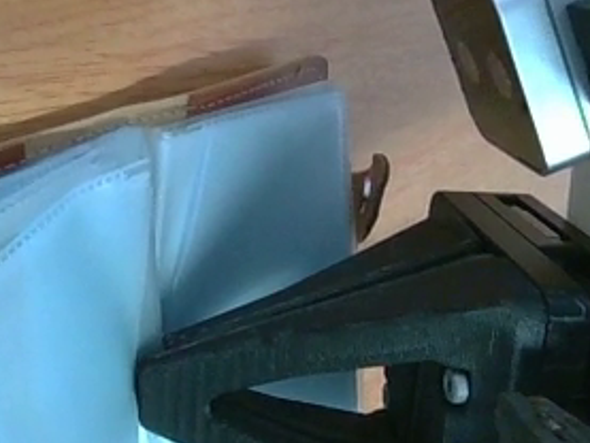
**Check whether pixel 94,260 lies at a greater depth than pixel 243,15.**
no

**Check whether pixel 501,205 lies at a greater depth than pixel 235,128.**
yes

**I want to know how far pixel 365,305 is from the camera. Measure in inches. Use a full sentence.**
Seen from the camera, pixel 365,305 lies at a depth of 6.6 in.

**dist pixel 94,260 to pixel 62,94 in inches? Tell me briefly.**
Straight-line distance, pixel 94,260 to pixel 62,94: 1.2 in.

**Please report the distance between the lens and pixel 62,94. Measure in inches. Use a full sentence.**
The distance from the camera to pixel 62,94 comes out to 5.8 in.

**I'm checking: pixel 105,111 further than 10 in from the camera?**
no

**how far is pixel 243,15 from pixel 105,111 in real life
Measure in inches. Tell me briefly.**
The estimated distance from pixel 243,15 to pixel 105,111 is 2.1 in.

